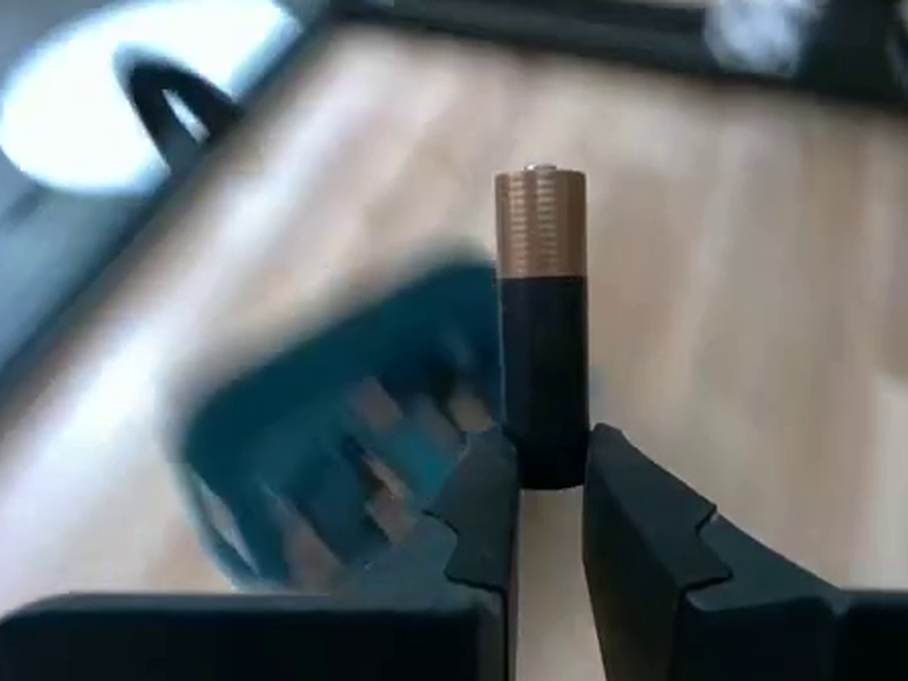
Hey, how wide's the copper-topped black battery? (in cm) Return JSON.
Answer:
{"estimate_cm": 1.3}
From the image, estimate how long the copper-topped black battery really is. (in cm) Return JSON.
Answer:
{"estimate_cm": 4.9}
